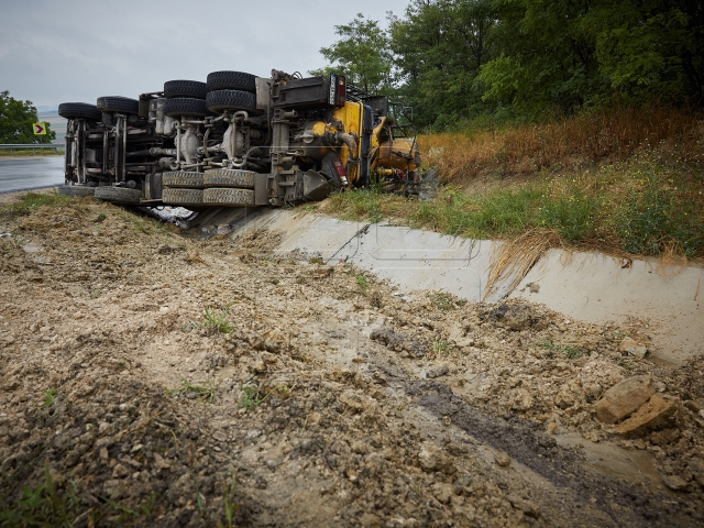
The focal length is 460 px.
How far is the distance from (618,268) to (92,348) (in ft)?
13.8

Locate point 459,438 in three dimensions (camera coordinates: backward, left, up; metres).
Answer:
(-2.68, -0.63, -1.02)

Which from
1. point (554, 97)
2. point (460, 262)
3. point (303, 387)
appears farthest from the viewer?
point (554, 97)

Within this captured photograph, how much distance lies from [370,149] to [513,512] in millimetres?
7571

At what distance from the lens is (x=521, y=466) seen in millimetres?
2480

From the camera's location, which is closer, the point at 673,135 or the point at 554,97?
the point at 673,135

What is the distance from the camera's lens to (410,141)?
34.9 ft

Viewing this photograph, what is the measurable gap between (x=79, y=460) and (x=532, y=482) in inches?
84.1

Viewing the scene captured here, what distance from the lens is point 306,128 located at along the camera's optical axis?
8.29 m

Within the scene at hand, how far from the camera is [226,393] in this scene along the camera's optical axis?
8.70 ft

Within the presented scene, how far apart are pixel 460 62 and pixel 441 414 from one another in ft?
83.3

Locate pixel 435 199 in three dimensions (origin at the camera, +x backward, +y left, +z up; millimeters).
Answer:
(-7699, -1400, 1084)

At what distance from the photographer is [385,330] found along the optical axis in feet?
13.6

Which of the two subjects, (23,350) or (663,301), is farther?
(663,301)

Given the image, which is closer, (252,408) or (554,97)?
(252,408)

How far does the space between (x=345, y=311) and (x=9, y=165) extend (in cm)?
2173

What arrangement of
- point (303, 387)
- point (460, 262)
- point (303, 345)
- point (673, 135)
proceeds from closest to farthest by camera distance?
point (303, 387), point (303, 345), point (460, 262), point (673, 135)

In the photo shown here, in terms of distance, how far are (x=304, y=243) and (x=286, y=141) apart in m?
2.26

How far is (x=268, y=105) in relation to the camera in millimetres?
8422

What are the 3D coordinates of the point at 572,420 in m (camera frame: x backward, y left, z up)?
(-2.88, -1.40, -1.00)

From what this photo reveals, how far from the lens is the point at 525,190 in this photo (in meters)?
6.46

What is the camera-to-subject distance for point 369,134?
8.76 meters

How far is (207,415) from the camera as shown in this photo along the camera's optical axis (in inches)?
95.6
